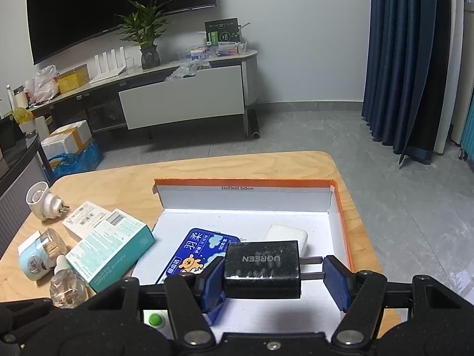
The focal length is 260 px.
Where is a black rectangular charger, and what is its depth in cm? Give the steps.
Pixel: (262, 269)
Edges: (223, 271), (300, 269)
Size in the image = √((300 − 223)² + (271 − 269)²) = 77 px
Physical size ≈ 3.7 cm
Distance = focal length × physical size / size in the image = 260 × 3.7 / 77 = 12.5 cm
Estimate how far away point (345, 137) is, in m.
1.269
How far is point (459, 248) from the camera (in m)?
0.677
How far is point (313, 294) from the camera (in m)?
0.219
